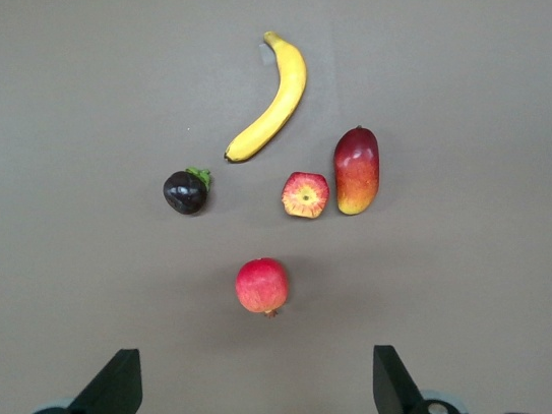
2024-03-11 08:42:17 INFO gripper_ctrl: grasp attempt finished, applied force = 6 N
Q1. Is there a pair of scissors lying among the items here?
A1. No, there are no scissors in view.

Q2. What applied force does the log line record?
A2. The log records an applied force of 6 N.

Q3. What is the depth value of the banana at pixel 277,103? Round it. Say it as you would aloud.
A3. Fifty-five centimetres.

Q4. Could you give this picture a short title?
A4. Scattered Fruit on Gray

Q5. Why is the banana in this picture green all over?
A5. It isn't green; the banana is yellow.

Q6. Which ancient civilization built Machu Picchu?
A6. The Inca civilization built Machu Picchu.

